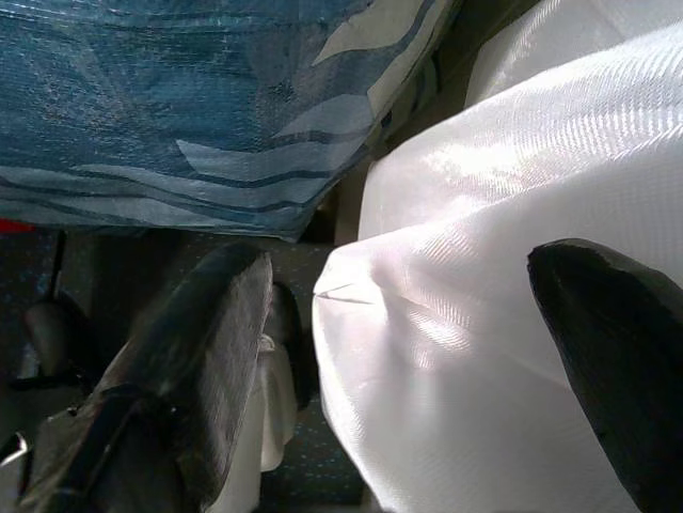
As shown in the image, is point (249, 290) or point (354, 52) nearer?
point (249, 290)

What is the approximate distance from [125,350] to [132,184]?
251 millimetres

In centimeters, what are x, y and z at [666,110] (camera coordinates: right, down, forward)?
(7.1, -3.1, 9.3)

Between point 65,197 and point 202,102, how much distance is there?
0.186 m

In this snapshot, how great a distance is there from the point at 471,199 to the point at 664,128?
0.082 meters

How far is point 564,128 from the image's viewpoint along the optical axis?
117 mm

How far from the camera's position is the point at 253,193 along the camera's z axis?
0.289 m

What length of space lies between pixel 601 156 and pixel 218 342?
3.84 inches

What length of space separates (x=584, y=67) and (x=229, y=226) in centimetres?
31.2

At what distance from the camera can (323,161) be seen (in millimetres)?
286

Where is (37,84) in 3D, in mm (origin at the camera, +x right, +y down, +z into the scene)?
(-119, -65, 168)

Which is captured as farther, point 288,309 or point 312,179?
point 288,309

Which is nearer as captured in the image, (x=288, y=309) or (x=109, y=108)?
(x=109, y=108)

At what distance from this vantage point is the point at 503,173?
0.147 m

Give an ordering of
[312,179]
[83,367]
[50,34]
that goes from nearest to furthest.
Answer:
[50,34]
[312,179]
[83,367]

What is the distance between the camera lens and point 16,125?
0.198 m

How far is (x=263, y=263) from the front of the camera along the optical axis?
3.58 inches

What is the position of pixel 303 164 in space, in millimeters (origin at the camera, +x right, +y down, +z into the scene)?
(-24, -56, 277)

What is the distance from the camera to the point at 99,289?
2.026ft

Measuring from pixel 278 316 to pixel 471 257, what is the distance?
49.6 centimetres

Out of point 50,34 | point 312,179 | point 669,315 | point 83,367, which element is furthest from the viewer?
point 83,367

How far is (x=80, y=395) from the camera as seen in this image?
575mm

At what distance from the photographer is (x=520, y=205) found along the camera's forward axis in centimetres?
12.3
